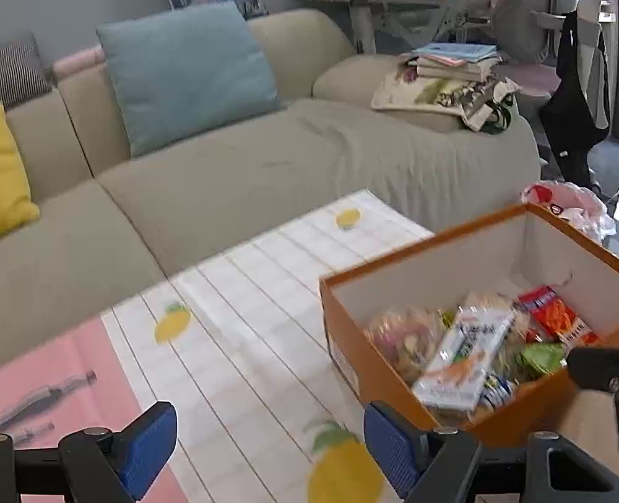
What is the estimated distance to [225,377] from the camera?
1.654ft

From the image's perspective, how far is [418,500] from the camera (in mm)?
70

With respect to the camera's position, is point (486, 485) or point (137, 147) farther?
point (137, 147)

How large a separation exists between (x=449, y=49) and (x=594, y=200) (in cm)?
55.9

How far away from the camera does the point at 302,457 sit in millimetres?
405

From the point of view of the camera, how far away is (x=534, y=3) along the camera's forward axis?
1091 millimetres

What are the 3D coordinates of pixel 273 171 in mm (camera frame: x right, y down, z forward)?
(-71, -162, 917)

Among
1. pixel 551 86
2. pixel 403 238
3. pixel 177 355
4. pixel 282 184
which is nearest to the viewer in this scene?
pixel 177 355

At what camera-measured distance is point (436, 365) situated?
393 mm

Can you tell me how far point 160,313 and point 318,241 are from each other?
10.24 inches

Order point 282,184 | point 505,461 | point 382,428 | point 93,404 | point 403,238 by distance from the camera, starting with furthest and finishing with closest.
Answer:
1. point 282,184
2. point 403,238
3. point 93,404
4. point 382,428
5. point 505,461

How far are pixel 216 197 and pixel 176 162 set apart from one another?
10.14 inches

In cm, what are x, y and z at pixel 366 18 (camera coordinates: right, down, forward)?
(22.1, -86.6, 154.8)

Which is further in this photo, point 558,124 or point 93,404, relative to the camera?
point 558,124

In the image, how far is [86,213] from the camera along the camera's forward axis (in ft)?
3.057

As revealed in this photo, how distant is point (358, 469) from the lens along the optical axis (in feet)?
1.269

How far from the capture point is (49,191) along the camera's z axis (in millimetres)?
1108

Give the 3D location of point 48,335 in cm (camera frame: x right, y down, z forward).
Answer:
(-39.9, 12.2, 61.8)

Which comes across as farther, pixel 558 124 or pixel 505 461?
pixel 558 124

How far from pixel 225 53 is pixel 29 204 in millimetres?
666

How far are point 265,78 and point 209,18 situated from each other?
0.255 metres

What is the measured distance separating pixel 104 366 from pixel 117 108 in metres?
0.899

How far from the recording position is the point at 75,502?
0.063 m
